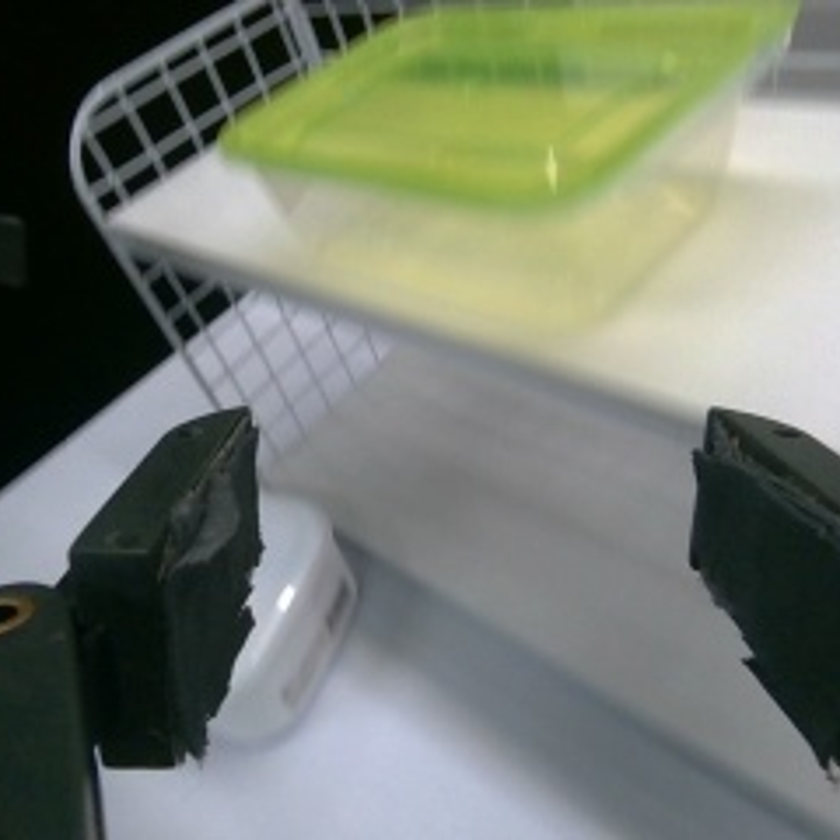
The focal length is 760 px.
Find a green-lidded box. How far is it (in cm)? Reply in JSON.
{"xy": [488, 162], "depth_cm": 19.2}
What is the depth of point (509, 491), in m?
0.418
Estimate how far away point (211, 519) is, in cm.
8.3
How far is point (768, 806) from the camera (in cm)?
29.0
